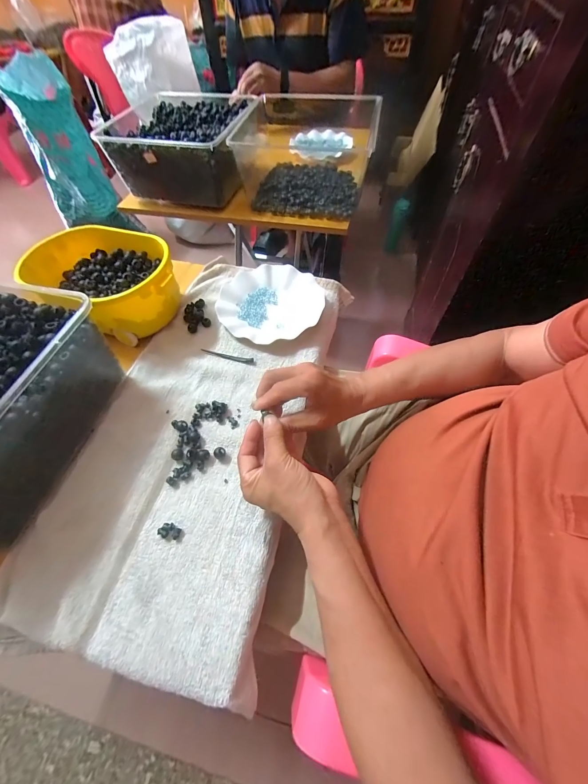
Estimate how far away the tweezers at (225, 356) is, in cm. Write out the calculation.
Edge pixels: (203, 352), (255, 361)
Physical size across the line of sight ≈ 8.5 cm
Size in pixels = sqrt((255 - 203)^2 + (361 - 352)^2) = 53 px
Focal length ≈ 290 px
Distance from the camera = focal length * physical size / size in pixels = 290 * 8.5 / 53 = 46.5 cm
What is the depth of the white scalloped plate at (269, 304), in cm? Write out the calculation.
Edge pixels: (215, 304), (325, 304)
Physical size across the line of sight ≈ 19.7 cm
Size in pixels = 325 - 215 = 110 px
Distance from the camera = focal length * physical size / size in pixels = 290 * 19.7 / 110 = 51.9 cm
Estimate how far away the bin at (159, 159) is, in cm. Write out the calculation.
Edge pixels: (91, 133), (232, 133)
Physical size across the line of sight ≈ 35.6 cm
Size in pixels = 232 - 91 = 141 px
Distance from the camera = focal length * physical size / size in pixels = 290 * 35.6 / 141 = 73.2 cm
